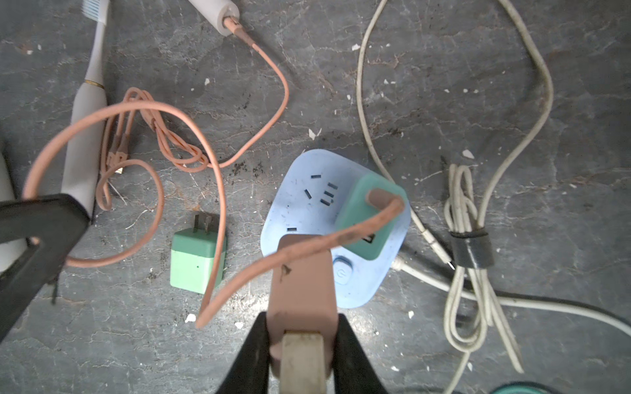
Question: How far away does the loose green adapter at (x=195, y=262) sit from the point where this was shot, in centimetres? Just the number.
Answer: 18.6

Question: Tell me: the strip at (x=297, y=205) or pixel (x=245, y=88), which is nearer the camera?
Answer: strip at (x=297, y=205)

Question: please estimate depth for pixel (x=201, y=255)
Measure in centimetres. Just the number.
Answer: 18.5

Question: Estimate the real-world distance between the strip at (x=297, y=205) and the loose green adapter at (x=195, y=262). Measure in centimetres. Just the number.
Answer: 10.0

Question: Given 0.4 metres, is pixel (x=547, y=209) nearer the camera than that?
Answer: yes

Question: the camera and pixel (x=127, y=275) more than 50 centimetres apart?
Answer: no

